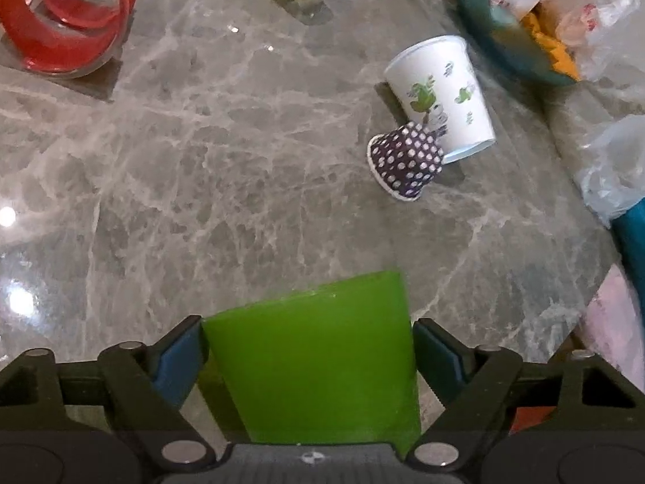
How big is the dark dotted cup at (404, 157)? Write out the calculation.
Real size ~ 4.0 cm
Edges: (389, 132), (423, 188)
Apparent size = sqrt((423 - 389)**2 + (188 - 132)**2) = 66 px
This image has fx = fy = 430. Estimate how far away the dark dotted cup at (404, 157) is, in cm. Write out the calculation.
Depth = focal length * real size / apparent size = 430 * 4.0 / 66 = 26.1 cm
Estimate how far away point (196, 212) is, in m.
0.18
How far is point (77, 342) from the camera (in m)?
0.13
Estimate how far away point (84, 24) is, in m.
0.18
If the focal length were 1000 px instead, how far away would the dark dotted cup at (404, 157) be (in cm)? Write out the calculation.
Depth = focal length * real size / apparent size = 1000 * 4.0 / 66 = 60.6 cm
